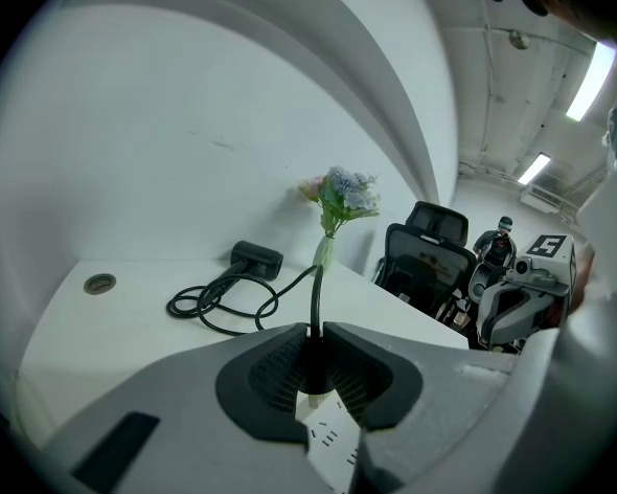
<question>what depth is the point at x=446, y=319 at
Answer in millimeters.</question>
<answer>889 millimeters</answer>
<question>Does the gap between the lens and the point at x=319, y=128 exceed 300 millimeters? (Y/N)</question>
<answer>Y</answer>
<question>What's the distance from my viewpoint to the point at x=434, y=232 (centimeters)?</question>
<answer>68.0 centimeters</answer>
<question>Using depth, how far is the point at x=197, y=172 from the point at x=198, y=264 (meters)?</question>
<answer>0.221 meters</answer>
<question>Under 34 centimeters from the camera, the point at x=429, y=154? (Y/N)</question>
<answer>N</answer>
